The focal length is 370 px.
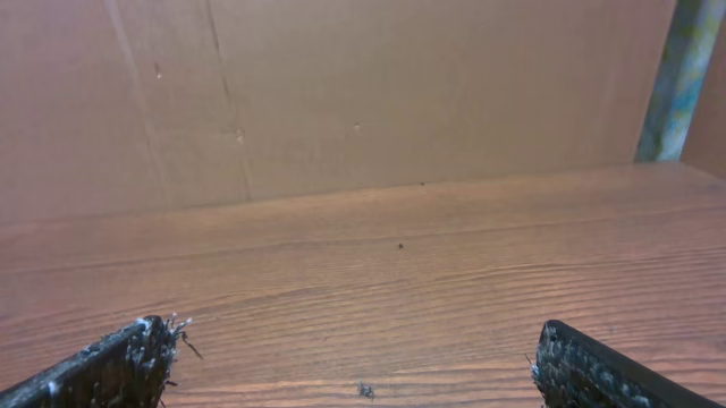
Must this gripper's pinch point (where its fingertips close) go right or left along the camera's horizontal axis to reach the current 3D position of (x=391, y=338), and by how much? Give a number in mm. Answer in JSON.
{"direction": "right", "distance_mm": 29}

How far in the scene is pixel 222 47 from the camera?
0.536 meters

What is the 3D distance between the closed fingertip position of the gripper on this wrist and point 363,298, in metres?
0.293

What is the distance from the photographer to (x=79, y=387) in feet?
0.204

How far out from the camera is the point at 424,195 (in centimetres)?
58.7

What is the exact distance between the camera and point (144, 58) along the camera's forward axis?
54.1 cm

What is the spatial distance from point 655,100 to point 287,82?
57.6 centimetres

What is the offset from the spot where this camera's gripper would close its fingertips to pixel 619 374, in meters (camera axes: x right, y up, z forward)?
(0.047, 0.004, -0.029)

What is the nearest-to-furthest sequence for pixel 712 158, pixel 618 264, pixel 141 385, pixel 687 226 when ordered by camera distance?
pixel 141 385, pixel 618 264, pixel 687 226, pixel 712 158

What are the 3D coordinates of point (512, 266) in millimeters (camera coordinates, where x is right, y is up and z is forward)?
(167, -71, 402)

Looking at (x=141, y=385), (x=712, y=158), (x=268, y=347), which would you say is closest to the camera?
(x=141, y=385)

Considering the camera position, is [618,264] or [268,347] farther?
[618,264]

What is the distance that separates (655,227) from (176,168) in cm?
69.2

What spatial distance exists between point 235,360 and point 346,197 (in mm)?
332

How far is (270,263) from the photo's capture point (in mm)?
456

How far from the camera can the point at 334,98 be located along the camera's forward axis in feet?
1.865

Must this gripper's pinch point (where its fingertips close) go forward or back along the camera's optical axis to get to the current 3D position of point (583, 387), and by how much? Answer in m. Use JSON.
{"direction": "back", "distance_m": 0.019}

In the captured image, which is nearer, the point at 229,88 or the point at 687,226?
the point at 687,226

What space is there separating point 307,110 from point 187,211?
0.270 metres

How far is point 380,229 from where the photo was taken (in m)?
0.504

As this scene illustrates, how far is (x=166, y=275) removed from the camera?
453 mm

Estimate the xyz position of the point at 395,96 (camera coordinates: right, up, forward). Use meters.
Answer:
(0.055, 0.163, 0.568)

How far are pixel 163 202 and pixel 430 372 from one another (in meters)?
0.544

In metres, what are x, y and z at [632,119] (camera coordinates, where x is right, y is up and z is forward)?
(0.439, 0.133, 0.586)

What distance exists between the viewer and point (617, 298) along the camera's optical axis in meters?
0.344

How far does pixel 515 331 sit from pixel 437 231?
18.2 centimetres

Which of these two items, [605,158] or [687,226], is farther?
[605,158]
